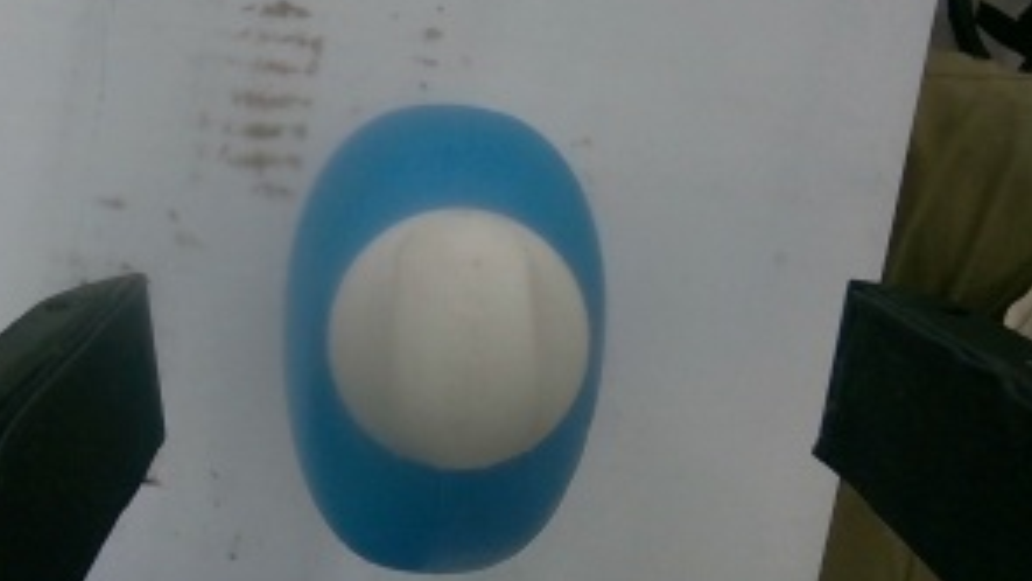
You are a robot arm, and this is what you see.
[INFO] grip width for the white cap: 32 millimeters.
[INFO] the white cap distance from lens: 86 millimeters.
